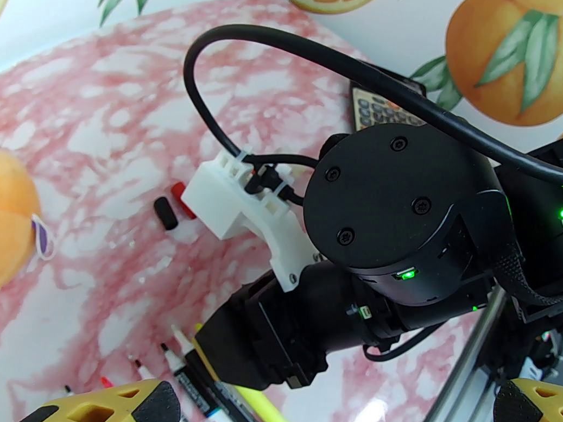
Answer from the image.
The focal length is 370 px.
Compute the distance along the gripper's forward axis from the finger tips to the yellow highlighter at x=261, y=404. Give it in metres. 0.111 metres in the pointing direction.
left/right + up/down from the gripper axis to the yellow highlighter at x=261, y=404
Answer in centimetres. It's 4.8 centimetres to the left and 16.4 centimetres down.
